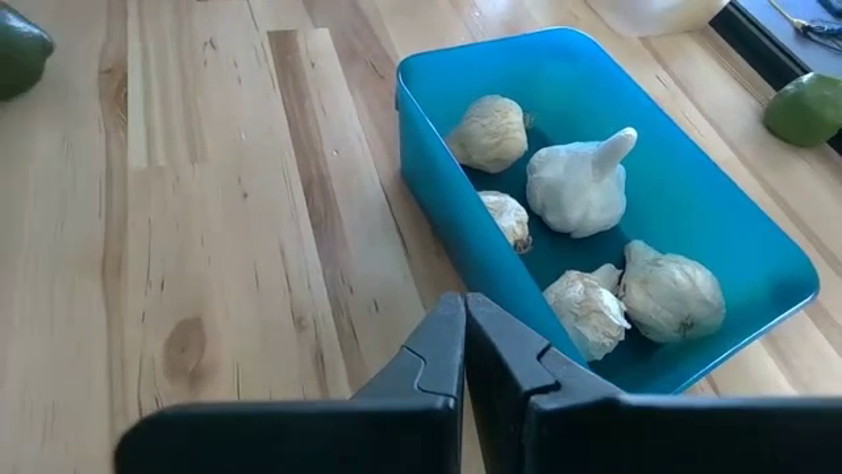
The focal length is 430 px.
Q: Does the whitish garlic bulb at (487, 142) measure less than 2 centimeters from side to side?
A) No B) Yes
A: A
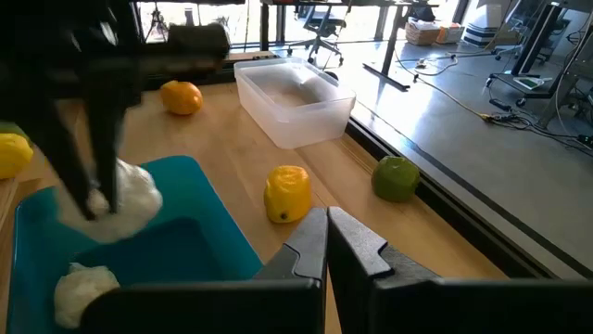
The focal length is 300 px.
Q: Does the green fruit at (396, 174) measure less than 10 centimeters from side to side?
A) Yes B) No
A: A
